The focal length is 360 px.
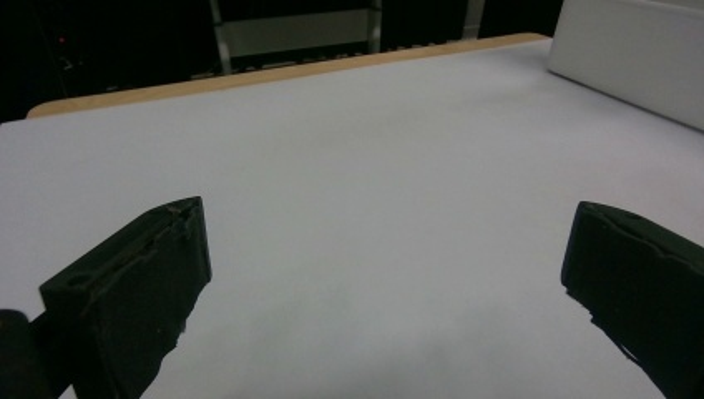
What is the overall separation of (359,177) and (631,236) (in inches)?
8.32

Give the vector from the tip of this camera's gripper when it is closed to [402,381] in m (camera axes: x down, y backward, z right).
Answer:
(0.071, -0.042, 0.012)

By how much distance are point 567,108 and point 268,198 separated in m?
0.324

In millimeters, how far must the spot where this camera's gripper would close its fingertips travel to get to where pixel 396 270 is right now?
97

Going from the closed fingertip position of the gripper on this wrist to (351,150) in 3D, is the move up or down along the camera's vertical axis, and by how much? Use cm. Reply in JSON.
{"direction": "up", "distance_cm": 4.9}

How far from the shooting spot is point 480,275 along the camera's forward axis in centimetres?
20.2

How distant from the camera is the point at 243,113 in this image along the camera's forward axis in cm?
35.3

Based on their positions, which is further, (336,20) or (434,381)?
(336,20)

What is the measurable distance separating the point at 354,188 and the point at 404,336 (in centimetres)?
11.9

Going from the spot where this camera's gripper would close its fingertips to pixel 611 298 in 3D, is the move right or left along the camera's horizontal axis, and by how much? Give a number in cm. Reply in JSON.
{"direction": "right", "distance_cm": 4.5}

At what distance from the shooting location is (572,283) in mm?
85

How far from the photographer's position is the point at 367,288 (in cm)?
19.4

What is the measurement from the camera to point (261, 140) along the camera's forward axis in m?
0.314

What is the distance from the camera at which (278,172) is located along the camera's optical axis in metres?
0.277

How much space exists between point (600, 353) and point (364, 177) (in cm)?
17.5

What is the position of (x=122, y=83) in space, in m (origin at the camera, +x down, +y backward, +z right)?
(-0.559, -1.721, -1.107)

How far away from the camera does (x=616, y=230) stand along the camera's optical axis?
73 millimetres

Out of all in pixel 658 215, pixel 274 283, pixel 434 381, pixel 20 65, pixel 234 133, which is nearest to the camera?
pixel 434 381

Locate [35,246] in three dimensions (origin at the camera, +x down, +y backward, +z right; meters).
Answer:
(0.028, -0.212, -0.187)

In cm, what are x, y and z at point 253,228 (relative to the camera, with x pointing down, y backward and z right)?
(1.8, -22.8, -6.2)

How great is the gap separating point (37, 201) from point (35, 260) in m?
0.062

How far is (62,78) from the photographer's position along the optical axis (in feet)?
3.771

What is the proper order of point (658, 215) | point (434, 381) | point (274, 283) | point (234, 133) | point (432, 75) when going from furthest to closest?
1. point (432, 75)
2. point (234, 133)
3. point (658, 215)
4. point (274, 283)
5. point (434, 381)

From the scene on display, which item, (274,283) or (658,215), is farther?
(658,215)

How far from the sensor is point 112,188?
0.257m

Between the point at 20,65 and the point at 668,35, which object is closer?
the point at 668,35
